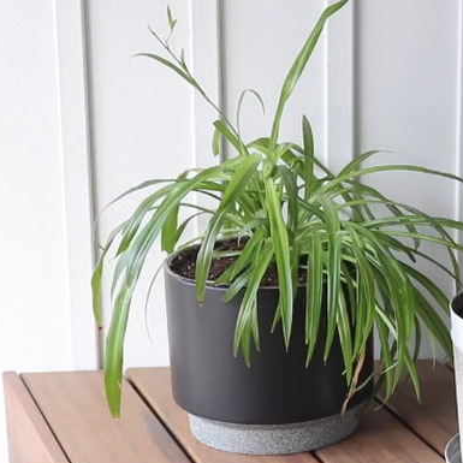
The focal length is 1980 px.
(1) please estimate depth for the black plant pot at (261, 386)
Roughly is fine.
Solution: approx. 6 feet
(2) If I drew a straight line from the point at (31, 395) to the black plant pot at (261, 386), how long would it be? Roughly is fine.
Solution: approx. 1 foot
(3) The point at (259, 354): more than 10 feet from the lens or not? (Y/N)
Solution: N
